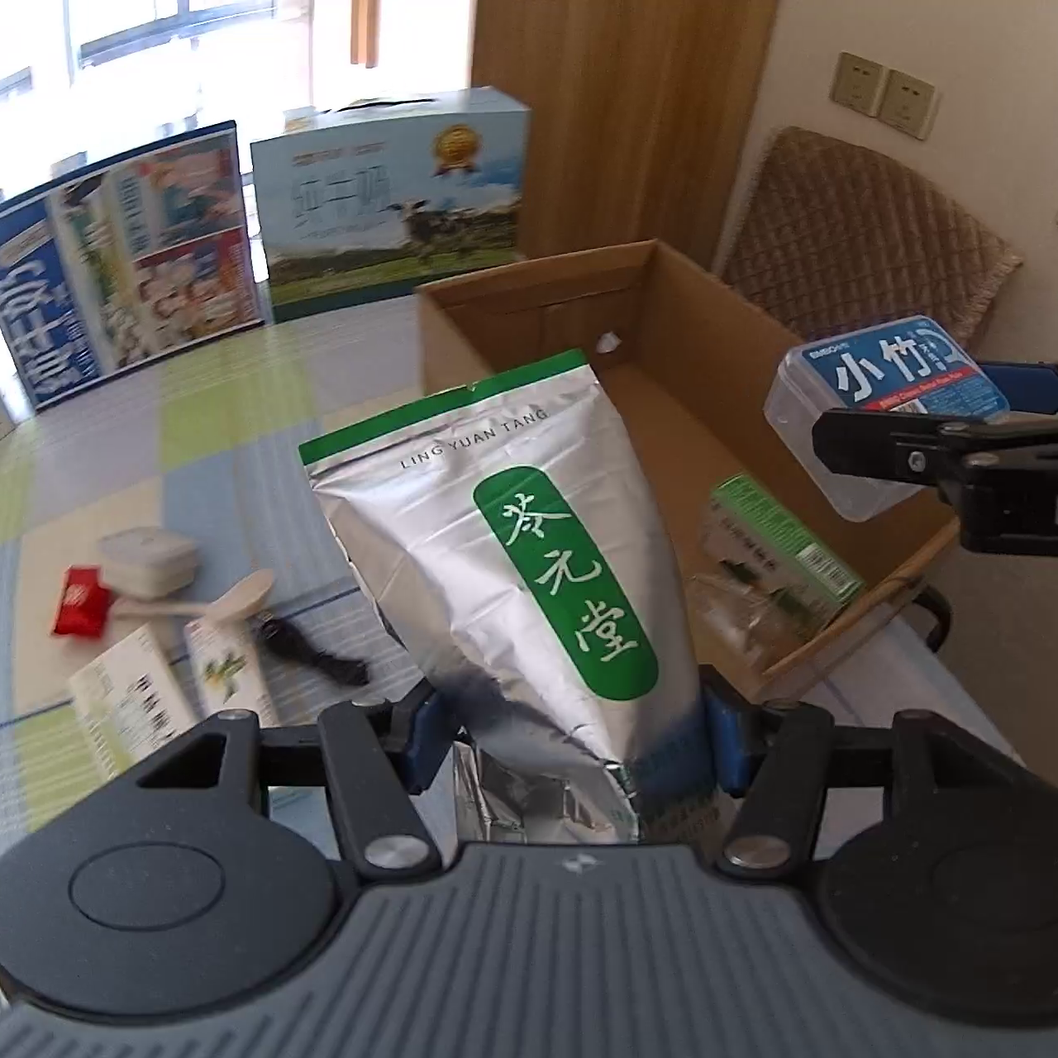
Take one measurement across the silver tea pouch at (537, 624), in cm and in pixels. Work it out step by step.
Actual span ≈ 5.8 cm
Edge pixels: (422, 671), (676, 568)
Apparent span = √((676 − 422)² + (671 − 568)²) = 274 px
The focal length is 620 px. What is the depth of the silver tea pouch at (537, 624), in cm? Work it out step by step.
Depth = focal length × actual span ÷ apparent span = 620 × 5.8 ÷ 274 = 13.1 cm
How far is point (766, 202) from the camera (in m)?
0.817
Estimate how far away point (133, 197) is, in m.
0.373
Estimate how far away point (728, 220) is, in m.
0.969
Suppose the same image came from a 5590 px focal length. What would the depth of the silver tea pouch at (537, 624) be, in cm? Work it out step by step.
Depth = focal length × actual span ÷ apparent span = 5590 × 5.8 ÷ 274 = 118.3 cm
